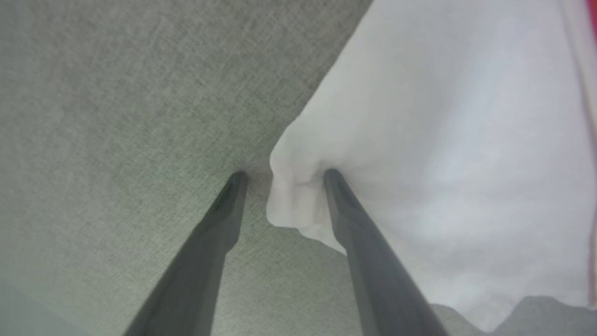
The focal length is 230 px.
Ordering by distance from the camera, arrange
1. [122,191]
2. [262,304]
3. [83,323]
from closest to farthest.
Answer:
[122,191] < [262,304] < [83,323]

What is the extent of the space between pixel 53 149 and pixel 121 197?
3.6 centimetres

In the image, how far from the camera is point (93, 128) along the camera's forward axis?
9.1 cm

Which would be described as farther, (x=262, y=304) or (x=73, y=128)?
(x=262, y=304)

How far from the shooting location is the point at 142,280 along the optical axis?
13.4 centimetres

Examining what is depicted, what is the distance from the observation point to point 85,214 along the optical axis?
0.12 m

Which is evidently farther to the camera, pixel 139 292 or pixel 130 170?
pixel 139 292

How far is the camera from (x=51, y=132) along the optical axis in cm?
9.5

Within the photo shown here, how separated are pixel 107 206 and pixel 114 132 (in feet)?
0.14

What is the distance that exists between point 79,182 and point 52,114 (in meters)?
0.03

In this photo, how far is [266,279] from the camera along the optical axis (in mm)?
120

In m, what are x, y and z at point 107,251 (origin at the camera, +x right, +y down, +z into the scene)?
(-0.107, 0.052, 0.127)

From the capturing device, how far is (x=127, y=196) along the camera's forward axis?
10.6cm

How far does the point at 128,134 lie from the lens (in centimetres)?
9.0

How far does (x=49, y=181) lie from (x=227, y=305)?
0.12m

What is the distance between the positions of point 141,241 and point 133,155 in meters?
0.05

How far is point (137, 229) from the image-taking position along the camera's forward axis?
0.12m

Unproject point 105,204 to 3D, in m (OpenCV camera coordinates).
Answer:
(-0.093, 0.022, 0.109)

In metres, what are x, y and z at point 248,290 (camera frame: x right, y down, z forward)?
(-0.027, 0.072, 0.126)

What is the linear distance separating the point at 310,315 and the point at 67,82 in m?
0.16

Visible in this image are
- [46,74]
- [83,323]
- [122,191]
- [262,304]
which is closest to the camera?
[46,74]

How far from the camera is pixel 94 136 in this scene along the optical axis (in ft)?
0.31
